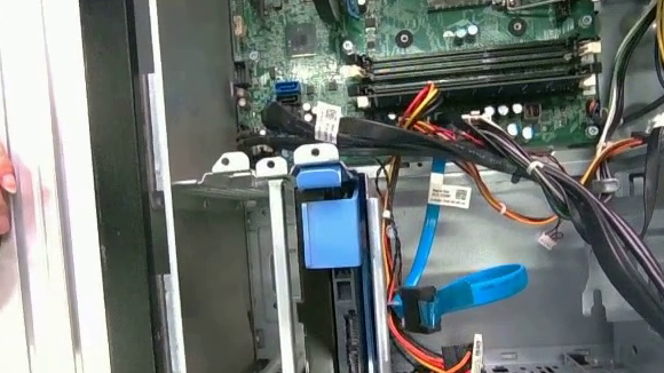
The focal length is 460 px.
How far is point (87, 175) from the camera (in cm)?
35.5
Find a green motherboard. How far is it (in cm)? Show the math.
Position in the image: (423, 6)
Endpoints: (234, 49), (577, 49)
Apparent size = 577 - 234 = 343 px
Physical size ≈ 22.8 cm
Distance from the camera = focal length * physical size / apparent size = 460 * 22.8 / 343 = 30.6 cm
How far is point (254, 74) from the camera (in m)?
0.317
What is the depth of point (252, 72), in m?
0.317
